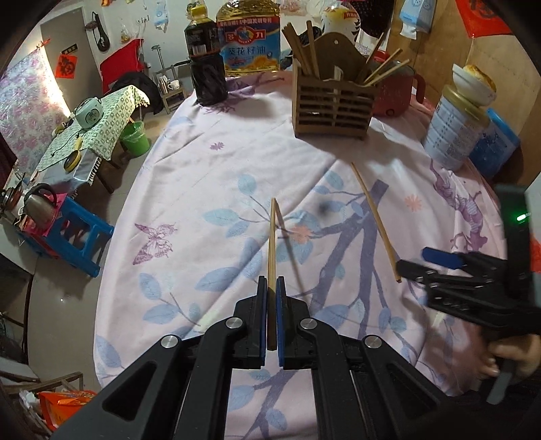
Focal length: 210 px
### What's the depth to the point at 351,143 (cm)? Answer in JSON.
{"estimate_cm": 34.7}

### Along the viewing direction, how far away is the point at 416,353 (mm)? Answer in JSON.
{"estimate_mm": 172}

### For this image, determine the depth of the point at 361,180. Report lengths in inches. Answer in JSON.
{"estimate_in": 11.8}

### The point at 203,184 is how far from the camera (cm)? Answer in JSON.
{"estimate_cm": 29.6}

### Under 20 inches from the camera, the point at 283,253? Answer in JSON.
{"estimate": true}

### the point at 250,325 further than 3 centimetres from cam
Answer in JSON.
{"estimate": true}

